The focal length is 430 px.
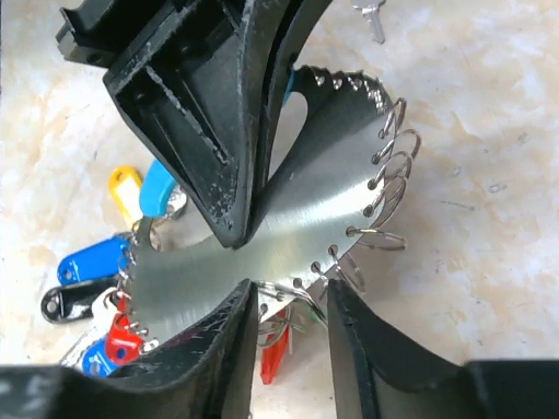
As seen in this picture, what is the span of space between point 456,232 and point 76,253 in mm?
228

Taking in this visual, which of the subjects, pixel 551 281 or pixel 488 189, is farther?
pixel 488 189

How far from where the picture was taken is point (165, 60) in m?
0.174

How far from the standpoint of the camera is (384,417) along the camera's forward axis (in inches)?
2.35

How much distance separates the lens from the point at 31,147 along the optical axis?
312 millimetres

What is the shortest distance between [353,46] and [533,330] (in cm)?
21.2

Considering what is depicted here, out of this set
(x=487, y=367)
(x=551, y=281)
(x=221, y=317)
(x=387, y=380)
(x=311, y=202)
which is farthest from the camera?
(x=551, y=281)

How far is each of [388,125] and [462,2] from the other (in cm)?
20.3

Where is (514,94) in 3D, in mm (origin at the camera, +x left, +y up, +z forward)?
(-148, 73, 264)

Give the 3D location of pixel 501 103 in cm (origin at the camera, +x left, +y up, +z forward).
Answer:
(-13.9, 6.7, 26.3)

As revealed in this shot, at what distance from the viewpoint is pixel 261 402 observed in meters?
0.222

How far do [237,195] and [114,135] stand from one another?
0.165m

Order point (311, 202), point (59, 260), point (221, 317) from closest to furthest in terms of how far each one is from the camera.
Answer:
point (221, 317)
point (311, 202)
point (59, 260)

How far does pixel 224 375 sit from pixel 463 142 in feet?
0.740

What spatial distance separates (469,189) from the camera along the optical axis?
0.246 metres

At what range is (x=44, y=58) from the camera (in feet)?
1.121

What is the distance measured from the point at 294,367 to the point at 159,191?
11.8 centimetres

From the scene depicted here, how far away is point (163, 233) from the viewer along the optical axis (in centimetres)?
26.7

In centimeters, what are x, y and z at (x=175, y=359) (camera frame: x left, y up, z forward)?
(2.0, -2.8, 8.1)

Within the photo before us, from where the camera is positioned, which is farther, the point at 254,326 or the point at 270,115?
the point at 270,115

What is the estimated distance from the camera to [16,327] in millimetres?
262

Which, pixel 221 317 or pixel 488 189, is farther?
pixel 488 189

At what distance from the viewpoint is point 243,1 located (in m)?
0.163
